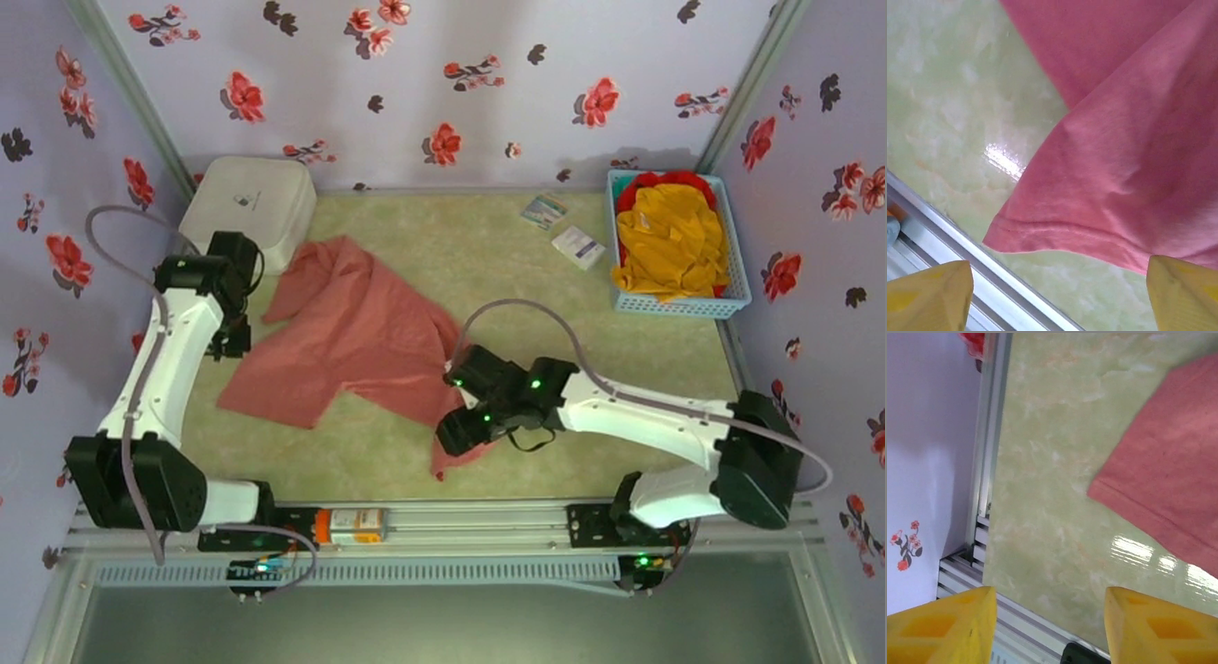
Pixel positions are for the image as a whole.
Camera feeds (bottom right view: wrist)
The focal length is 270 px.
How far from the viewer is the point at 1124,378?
24.1 centimetres

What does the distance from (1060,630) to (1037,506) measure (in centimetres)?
15.9

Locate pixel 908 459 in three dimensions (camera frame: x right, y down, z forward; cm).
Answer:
(-16.6, -4.6, 30.5)

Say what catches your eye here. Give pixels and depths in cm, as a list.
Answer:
- rail [989,437]: 34.2 cm

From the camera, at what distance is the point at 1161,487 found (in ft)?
0.810

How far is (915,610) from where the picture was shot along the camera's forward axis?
72 millimetres

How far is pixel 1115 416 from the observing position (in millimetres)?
251

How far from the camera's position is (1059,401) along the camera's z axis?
0.273 m

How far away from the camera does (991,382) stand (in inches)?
13.35

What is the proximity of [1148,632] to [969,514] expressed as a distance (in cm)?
37.6

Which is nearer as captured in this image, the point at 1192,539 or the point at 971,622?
the point at 971,622

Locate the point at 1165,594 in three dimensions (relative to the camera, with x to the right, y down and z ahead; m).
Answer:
(0.110, 0.094, 0.266)

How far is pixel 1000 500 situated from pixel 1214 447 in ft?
0.755

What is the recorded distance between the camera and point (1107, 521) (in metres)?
0.276

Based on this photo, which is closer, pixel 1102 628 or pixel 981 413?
pixel 1102 628

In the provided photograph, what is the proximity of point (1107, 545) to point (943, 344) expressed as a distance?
0.933 feet

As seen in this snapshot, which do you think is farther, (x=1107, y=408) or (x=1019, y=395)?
(x=1019, y=395)

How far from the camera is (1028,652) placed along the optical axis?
365mm
